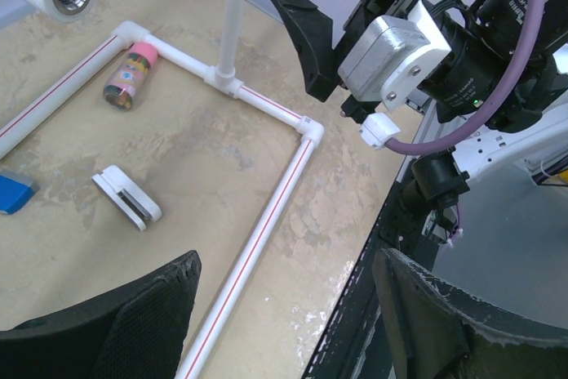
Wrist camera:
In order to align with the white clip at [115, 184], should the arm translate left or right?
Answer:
Left.
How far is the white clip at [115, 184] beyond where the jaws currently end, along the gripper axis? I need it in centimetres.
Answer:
Approximately 26.6 centimeters.
